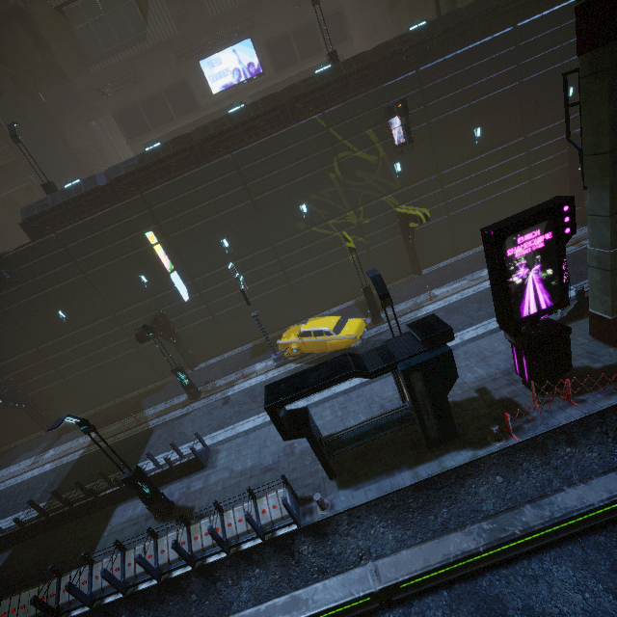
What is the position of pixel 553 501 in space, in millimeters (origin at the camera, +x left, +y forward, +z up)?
(-6322, 7949, -4981)

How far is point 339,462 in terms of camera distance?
11031 millimetres

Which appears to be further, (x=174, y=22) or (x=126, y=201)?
(x=174, y=22)

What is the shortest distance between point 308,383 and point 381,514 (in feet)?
14.9

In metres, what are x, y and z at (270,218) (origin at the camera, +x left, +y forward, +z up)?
(2.51, 20.30, 5.93)

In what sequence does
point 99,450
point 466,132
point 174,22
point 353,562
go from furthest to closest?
point 174,22 > point 466,132 > point 99,450 > point 353,562

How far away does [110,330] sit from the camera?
21.8 metres

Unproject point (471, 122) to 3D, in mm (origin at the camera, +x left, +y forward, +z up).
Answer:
(-10370, 19578, 11777)

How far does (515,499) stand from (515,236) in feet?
24.4

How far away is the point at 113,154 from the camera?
138 feet

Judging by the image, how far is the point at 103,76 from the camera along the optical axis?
2877cm

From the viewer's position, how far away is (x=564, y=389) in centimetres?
1012

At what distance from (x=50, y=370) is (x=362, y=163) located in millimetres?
26172

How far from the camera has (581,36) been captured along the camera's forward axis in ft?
25.8

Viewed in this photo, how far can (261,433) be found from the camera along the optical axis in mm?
13953

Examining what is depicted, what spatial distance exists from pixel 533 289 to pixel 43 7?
45830mm

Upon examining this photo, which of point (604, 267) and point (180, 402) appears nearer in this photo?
point (604, 267)

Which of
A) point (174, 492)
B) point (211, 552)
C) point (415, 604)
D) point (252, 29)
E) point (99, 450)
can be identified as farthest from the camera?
point (252, 29)

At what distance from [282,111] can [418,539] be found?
2133 centimetres

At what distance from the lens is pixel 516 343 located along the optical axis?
9.58 metres

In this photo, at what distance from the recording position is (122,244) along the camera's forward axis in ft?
64.5

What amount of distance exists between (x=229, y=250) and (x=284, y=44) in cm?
2296

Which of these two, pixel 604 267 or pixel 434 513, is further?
pixel 604 267
